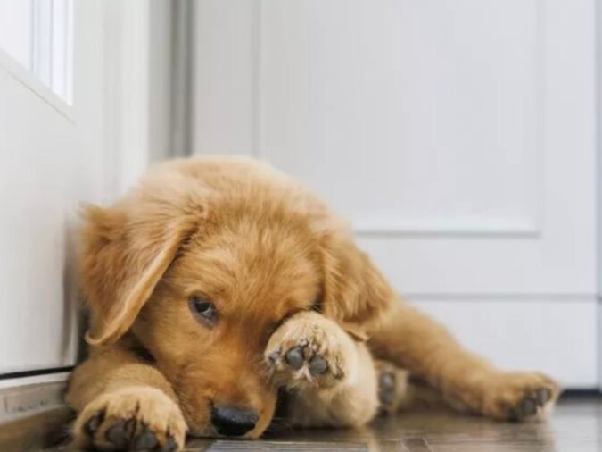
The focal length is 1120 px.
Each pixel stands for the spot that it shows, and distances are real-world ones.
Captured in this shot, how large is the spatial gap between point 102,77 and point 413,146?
3.77 ft

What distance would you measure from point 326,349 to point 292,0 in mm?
1685

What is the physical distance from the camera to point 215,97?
330 cm

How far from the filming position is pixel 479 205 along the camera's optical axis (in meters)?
3.33

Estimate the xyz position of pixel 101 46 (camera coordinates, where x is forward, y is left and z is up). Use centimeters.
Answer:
(248, 44, 39)

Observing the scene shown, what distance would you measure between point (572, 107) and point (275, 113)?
880 millimetres

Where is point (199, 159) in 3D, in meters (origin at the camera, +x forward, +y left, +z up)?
(2.34, 0.21, 0.14)

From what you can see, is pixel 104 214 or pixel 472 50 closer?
pixel 104 214

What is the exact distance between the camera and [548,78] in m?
3.31

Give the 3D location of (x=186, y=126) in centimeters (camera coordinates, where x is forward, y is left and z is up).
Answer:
(338, 34, 30)

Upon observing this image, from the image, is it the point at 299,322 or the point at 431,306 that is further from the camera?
the point at 431,306

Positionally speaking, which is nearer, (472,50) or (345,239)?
(345,239)

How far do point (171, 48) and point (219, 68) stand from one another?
0.60 feet

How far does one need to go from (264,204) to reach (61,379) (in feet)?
1.60

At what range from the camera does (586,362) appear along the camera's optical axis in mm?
3306

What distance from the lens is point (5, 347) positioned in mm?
1724

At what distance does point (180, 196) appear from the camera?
2.07 meters

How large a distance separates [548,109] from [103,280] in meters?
1.74

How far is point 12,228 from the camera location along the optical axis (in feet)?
5.75

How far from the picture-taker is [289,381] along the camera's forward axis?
1.89 metres

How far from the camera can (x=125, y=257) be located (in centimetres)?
201
